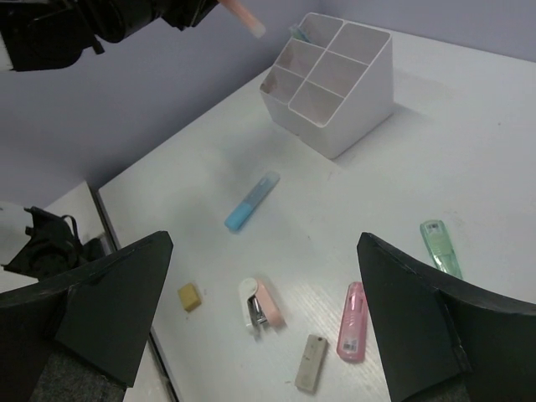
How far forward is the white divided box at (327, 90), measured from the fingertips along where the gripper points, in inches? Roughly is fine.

14 inches.

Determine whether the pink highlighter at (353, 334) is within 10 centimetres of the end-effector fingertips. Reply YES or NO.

NO.

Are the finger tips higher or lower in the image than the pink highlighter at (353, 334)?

Higher.

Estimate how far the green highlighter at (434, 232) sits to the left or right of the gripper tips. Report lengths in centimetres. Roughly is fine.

Right 19 centimetres.

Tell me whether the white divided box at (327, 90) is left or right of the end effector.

Right.

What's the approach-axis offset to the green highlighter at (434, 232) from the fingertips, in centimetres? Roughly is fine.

14 centimetres.

